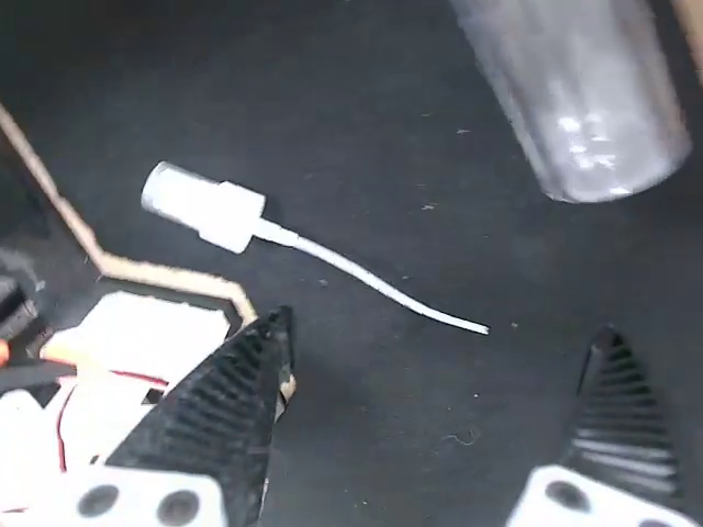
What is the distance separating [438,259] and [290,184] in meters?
0.068

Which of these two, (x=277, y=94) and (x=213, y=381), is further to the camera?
(x=277, y=94)

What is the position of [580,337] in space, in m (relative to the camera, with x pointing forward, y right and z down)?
(0.220, 0.103, 0.035)

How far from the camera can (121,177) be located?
19.5cm

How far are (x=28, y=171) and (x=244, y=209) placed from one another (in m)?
0.088

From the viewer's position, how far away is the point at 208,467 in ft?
0.281

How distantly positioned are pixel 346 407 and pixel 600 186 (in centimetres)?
15.4

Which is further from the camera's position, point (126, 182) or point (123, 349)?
point (123, 349)

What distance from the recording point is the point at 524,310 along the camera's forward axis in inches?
8.47

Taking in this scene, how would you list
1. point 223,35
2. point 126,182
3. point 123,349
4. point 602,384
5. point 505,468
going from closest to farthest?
point 602,384
point 223,35
point 126,182
point 123,349
point 505,468

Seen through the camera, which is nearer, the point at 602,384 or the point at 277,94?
the point at 602,384

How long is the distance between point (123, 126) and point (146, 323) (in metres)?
0.086

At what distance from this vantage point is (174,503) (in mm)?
74

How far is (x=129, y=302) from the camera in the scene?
220 mm

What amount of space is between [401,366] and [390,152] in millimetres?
102

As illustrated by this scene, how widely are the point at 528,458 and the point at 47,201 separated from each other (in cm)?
25.5

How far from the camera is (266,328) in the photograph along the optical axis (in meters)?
0.118

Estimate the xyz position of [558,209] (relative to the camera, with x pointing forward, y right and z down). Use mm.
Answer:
(193, 82, -19)

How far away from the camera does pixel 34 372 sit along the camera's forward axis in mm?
219

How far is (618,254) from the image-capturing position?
0.201 metres

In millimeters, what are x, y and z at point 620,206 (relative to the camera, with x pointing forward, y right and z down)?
(192, 105, -20)

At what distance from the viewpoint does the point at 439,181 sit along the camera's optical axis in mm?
190

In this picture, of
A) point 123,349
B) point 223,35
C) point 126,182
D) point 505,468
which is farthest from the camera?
point 505,468
